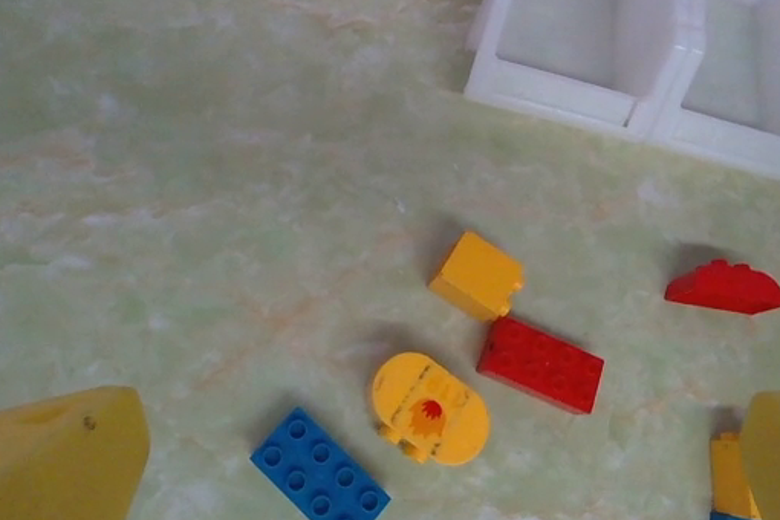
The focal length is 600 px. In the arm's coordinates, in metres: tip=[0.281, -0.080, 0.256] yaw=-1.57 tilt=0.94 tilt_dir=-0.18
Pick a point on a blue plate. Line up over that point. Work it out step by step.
Blue plate: at (318, 477)
Where the gripper would land: (332, 429)
Error right in the picture: about -0.006 m
Error up in the picture: about -0.022 m
Picture right, in the arm's axes = (cos(yaw), sin(yaw)) = (cos(-1.57), sin(-1.57)) = (0.001, -1.000)
Picture up, in the arm's axes = (-sin(yaw), cos(yaw)) = (1.000, 0.001)
Move = error right * picture right + error up * picture up = -0.006 * (0.001, -1.000) + (-0.022) * (1.000, 0.001) = (-0.022, 0.006) m
New position = tip + move = (0.281, -0.080) + (-0.022, 0.006) = (0.259, -0.074) m
Distance to move = sqrt((-0.022)^2 + 0.006^2) = 0.023 m
Lined up before moving (within 0.02 m)? 0.023 >= 0.02, so no
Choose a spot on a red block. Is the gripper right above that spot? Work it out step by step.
Red block: at (540, 363)
Where the gripper would land: (332, 429)
Error right in the picture: about 0.108 m
Error up in the picture: about 0.037 m
Picture right, in the arm's axes = (cos(yaw), sin(yaw)) = (cos(-1.57), sin(-1.57)) = (0.001, -1.000)
Picture up, in the arm's axes = (-sin(yaw), cos(yaw)) = (1.000, 0.001)
Move = error right * picture right + error up * picture up = 0.108 * (0.001, -1.000) + 0.037 * (1.000, 0.001) = (0.037, -0.108) m
New position = tip + move = (0.281, -0.080) + (0.037, -0.108) = (0.318, -0.188) m
Distance to move = sqrt(0.037^2 + (-0.108)^2) = 0.114 m
Lined up (within 0.02 m)? 0.114 >= 0.02, so no
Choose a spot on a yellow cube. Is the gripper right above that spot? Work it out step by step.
Yellow cube: at (476, 274)
Where the gripper would land: (332, 429)
Error right in the picture: about 0.069 m
Error up in the picture: about 0.081 m
Picture right, in the arm's axes = (cos(yaw), sin(yaw)) = (cos(-1.57), sin(-1.57)) = (0.001, -1.000)
Picture up, in the arm's axes = (-sin(yaw), cos(yaw)) = (1.000, 0.001)
Move = error right * picture right + error up * picture up = 0.069 * (0.001, -1.000) + 0.081 * (1.000, 0.001) = (0.081, -0.069) m
New position = tip + move = (0.281, -0.080) + (0.081, -0.069) = (0.362, -0.149) m
Distance to move = sqrt(0.081^2 + (-0.069)^2) = 0.106 m
Lined up (within 0.02 m)? 0.106 >= 0.02, so no
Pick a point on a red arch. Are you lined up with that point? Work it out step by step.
Red arch: at (727, 286)
Where the gripper would land: (332, 429)
Error right in the picture: about 0.224 m
Error up in the picture: about 0.084 m
Picture right, in the arm's axes = (cos(yaw), sin(yaw)) = (cos(-1.57), sin(-1.57)) = (0.001, -1.000)
Picture up, in the arm's axes = (-sin(yaw), cos(yaw)) = (1.000, 0.001)
Move = error right * picture right + error up * picture up = 0.224 * (0.001, -1.000) + 0.084 * (1.000, 0.001) = (0.084, -0.224) m
New position = tip + move = (0.281, -0.080) + (0.084, -0.224) = (0.365, -0.304) m
Distance to move = sqrt(0.084^2 + (-0.224)^2) = 0.239 m
Lined up (within 0.02 m)? 0.239 >= 0.02, so no
